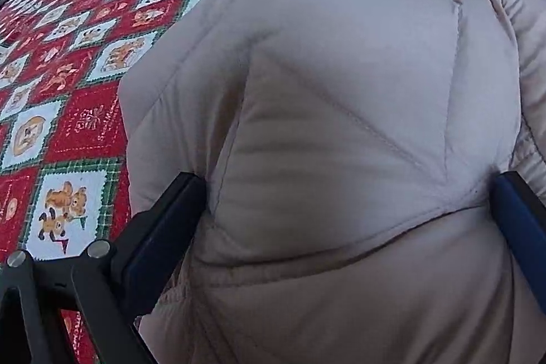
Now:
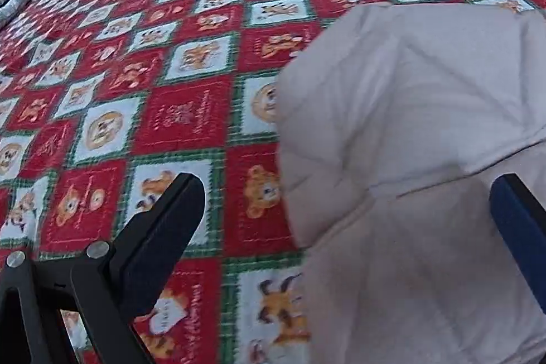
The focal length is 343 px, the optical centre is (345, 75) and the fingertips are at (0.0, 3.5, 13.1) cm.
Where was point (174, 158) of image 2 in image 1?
[76, 168]
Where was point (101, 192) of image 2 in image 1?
[15, 202]
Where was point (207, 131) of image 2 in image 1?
[110, 138]
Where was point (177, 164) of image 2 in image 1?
[77, 175]
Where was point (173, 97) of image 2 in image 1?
[89, 100]
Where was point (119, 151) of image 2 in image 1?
[34, 158]
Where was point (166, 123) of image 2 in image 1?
[76, 128]
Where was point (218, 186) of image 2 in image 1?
[108, 201]
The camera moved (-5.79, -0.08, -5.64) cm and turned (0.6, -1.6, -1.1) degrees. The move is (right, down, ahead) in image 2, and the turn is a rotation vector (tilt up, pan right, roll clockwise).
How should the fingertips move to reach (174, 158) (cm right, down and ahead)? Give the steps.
Match in image 1: (76, 168)
Lens distortion: too large to triangulate
Depth: about 25.7 cm
Right of the camera: about -14.3 cm
Down from the camera: about 7.0 cm
Offset = (right, down, depth) - fingertips = (-14.3, 7.0, 25.7) - (0.0, 3.5, 13.1) = (-14.3, 3.5, 12.6) cm
Between the fingers? no
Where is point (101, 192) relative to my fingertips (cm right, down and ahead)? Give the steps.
Match in image 1: (15, 202)
Lens distortion: too large to triangulate
Depth: about 22.8 cm
Right of the camera: about -21.0 cm
Down from the camera: about 10.1 cm
Offset = (right, down, depth) - fingertips = (-21.0, 10.1, 22.8) - (0.0, 3.5, 13.1) = (-21.0, 6.6, 9.7) cm
Between the fingers? no
